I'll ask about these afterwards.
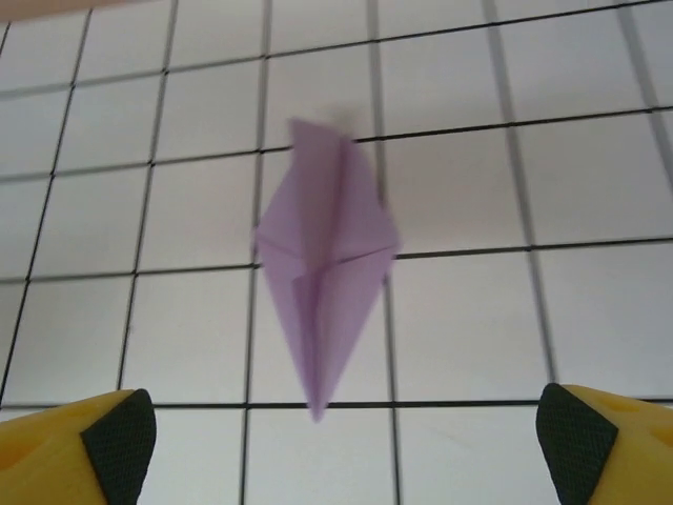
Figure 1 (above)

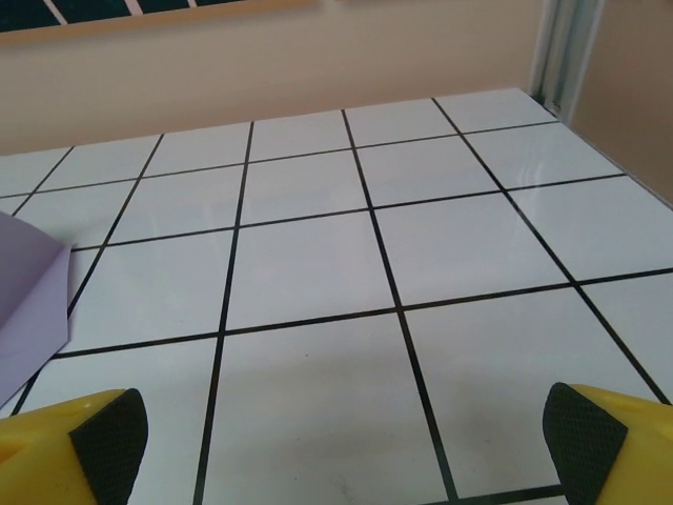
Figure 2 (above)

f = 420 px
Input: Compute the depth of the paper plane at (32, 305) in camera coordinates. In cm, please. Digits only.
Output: 26.3
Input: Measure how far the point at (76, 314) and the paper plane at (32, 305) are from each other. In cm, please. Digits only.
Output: 3.6
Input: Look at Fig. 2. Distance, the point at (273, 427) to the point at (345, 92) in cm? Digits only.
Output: 38.3
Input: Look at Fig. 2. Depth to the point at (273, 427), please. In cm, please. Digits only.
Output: 18.6
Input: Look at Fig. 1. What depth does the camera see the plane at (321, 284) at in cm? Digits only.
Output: 29.0
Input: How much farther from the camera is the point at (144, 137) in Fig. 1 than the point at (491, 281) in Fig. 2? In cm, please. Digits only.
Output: 13.2
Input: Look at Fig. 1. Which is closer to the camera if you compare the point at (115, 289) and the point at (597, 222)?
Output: point at (597, 222)
